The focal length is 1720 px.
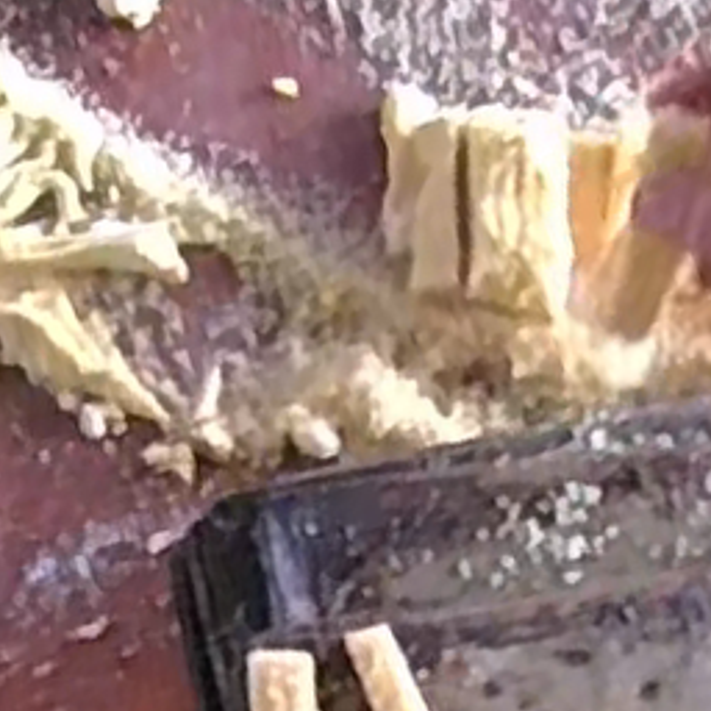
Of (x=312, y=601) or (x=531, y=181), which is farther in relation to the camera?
(x=531, y=181)

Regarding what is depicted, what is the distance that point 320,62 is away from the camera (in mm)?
675

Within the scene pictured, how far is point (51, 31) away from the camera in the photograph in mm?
679

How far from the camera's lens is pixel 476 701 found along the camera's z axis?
52.1cm

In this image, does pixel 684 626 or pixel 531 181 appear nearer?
pixel 684 626

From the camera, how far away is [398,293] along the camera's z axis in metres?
0.619

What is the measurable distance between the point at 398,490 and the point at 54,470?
0.422 ft

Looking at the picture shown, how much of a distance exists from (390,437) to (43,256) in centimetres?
14.4

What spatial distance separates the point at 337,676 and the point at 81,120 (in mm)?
256

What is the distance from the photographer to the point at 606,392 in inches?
23.87

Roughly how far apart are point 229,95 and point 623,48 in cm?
15.5

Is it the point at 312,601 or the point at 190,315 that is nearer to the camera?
the point at 312,601

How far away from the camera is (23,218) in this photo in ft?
2.074

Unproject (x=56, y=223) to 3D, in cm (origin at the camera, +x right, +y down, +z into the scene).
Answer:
(-11.1, -4.9, 63.5)

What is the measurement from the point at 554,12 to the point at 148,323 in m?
0.207

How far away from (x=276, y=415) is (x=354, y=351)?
0.121 feet

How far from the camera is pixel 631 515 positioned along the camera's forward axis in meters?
0.552

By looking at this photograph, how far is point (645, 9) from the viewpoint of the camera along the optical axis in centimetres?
68.6

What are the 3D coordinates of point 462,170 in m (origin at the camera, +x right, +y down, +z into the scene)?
(0.038, -0.067, 0.622)

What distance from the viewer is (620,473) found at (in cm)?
55.6

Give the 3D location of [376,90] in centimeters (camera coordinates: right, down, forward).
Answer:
(0.8, -10.3, 66.7)
